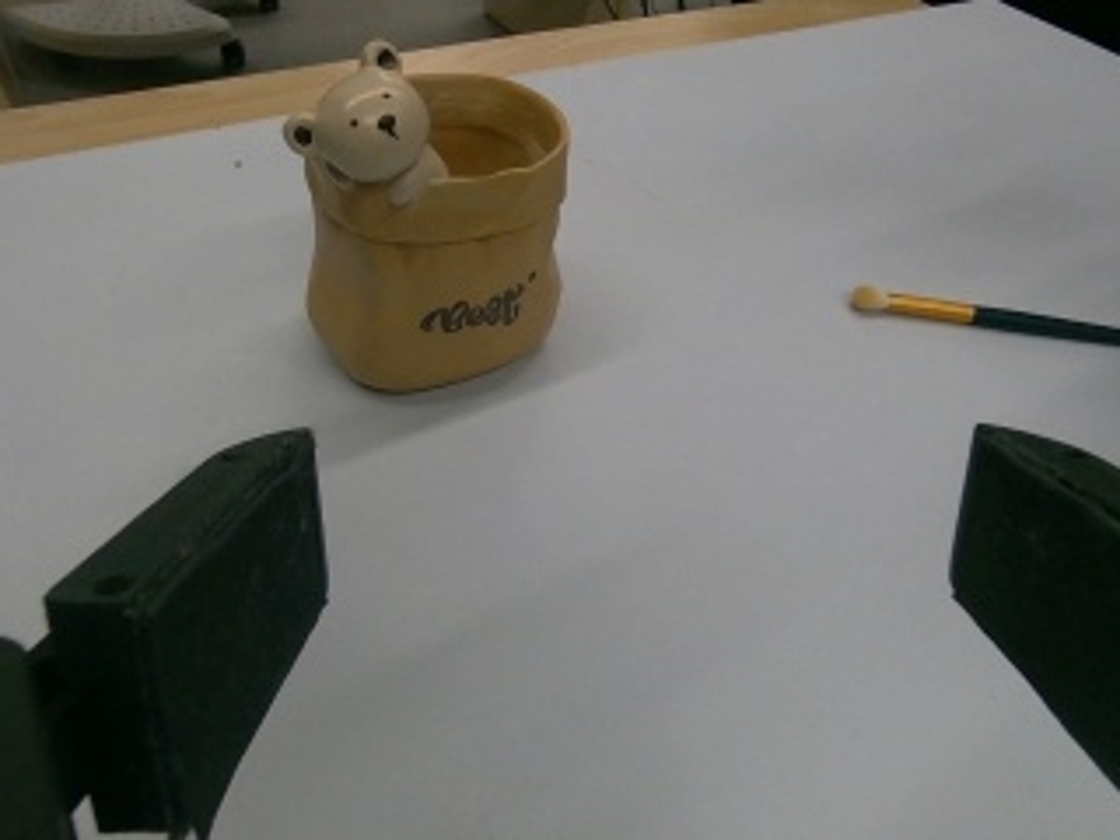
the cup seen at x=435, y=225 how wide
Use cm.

Something like 7.1cm.

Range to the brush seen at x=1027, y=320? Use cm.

That's 30.6cm.

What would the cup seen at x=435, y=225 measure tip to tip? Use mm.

It's 100mm long.

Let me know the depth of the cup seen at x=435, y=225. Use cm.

The camera is 20.9cm from the cup seen at x=435, y=225.

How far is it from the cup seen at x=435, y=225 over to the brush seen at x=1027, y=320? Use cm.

I'd say 24.4cm.

